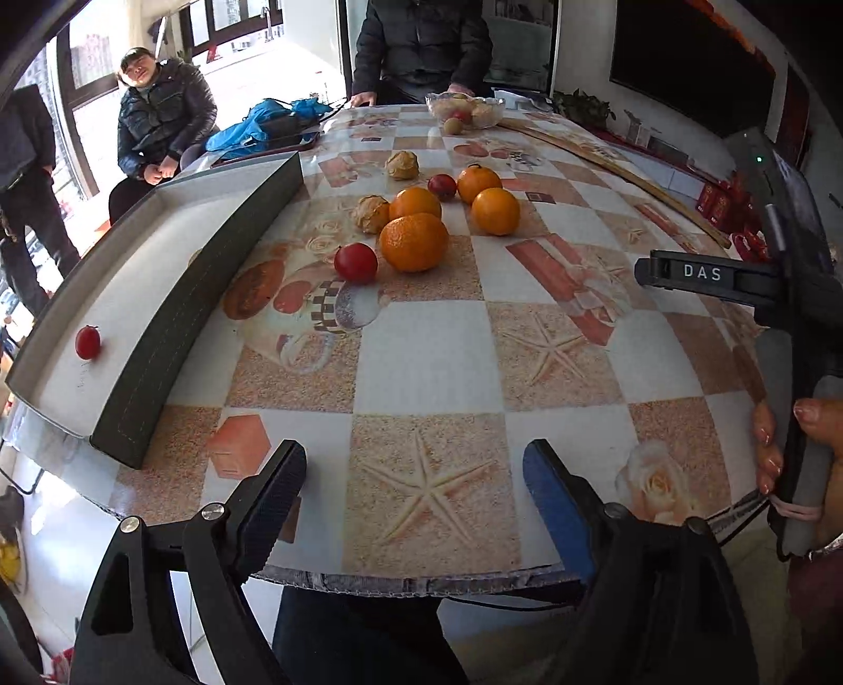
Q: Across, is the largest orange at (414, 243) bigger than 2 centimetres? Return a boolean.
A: true
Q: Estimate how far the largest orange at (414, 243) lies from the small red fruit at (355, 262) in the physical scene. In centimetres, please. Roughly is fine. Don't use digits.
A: three centimetres
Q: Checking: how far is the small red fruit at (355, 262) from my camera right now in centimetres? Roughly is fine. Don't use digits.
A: sixteen centimetres
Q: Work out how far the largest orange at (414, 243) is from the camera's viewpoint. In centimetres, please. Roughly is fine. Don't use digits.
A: sixteen centimetres
